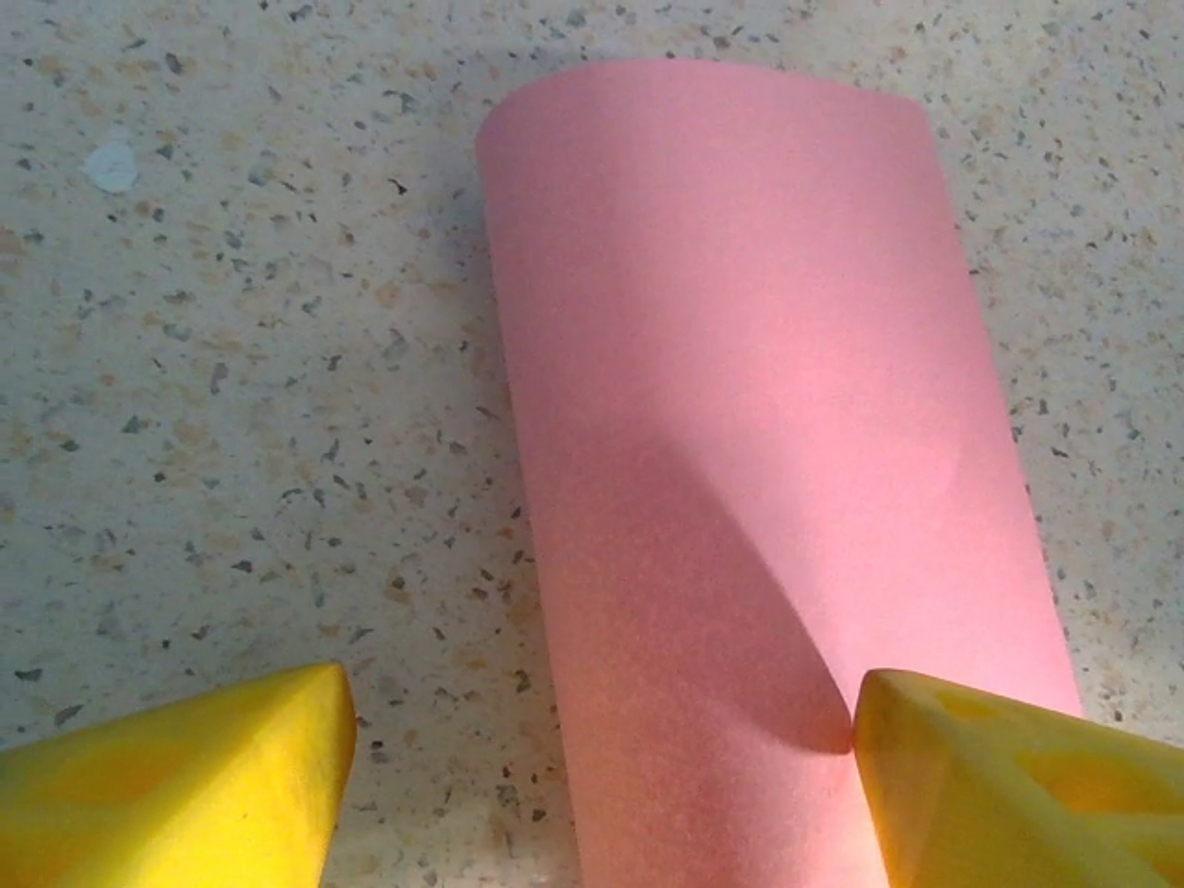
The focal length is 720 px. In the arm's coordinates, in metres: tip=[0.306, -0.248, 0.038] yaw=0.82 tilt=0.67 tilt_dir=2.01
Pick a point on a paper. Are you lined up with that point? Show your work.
Paper: pixel (759, 463)
Going straight down, the gripper lands at: (601, 707)
Offset right in the picture ≈ 0.019 m
Offset up in the picture ≈ 0.031 m
Picture right, in the arm's axes = (cos(yaw), sin(yaw)) = (cos(0.82), sin(0.82)) = (0.682, 0.731)
Picture up, in the arm's axes = (-sin(yaw), cos(yaw)) = (-0.731, 0.682)
Move = offset right · picture right + offset up · picture up = 0.019 · (0.682, 0.731) + 0.031 · (-0.731, 0.682) = (-0.010, 0.035) m
New position = tip + move = (0.306, -0.248) + (-0.010, 0.035) = (0.296, -0.213) m
Length of the move = √((-0.010)² + 0.035²) = 0.036 m
Lined up (within 0.02 m)? 0.036 ≥ 0.02, so no
